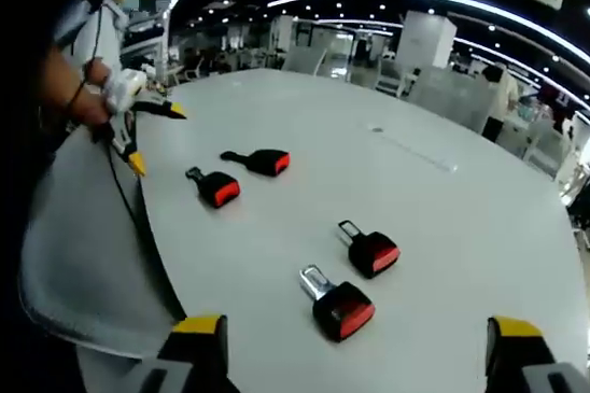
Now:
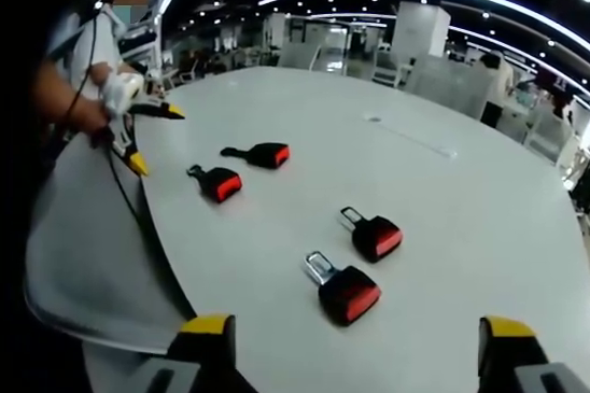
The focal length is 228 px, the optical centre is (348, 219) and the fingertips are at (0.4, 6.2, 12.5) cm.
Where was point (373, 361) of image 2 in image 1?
[364, 377]
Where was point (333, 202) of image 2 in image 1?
[331, 215]
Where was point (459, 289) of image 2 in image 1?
[453, 307]
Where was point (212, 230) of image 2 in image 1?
[208, 237]
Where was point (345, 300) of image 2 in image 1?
[339, 316]
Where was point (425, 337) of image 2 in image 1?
[417, 355]
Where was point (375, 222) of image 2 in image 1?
[372, 237]
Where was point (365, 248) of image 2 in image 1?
[361, 264]
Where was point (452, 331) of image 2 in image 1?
[444, 348]
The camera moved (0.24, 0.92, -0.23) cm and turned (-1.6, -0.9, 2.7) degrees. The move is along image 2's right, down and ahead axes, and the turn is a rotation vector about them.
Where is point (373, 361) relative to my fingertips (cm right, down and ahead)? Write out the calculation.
Same point in image 1: (364, 377)
Lens distortion: too large to triangulate
Depth ≈ 18.4 cm
Right of the camera ≈ 2.3 cm
Down from the camera ≈ 13.3 cm
From the fingertips = (right, down, depth) − fingertips = (2.3, 13.3, 18.4) − (0.4, 6.2, 12.5) = (1.9, 7.1, 5.9) cm
Is that point where the fingertips would close? no
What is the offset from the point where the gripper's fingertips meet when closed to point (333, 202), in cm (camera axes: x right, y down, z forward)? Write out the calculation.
Same point in image 1: (331, 215)
Lens distortion: small
With the camera's turn undone = (331, 215) rotated by (1.6, 0.9, -2.7) degrees = (334, 209)
Parallax in y = 209 − 202 = 7 px, too small to triangulate
Depth ≈ 33.7 cm
Right of the camera = (x − centre x) × depth / focal length = (333 − 348) × 33.7 / 228 = -2.2 cm
Down from the camera = (y − centre y) × depth / focal length = (202 − 219) × 33.7 / 228 = -2.5 cm
From the fingertips = (right, down, depth) − fingertips = (-2.2, -2.5, 33.7) − (0.4, 6.2, 12.5) = (-2.6, -8.7, 21.2) cm
Is that point where the fingertips would close? no
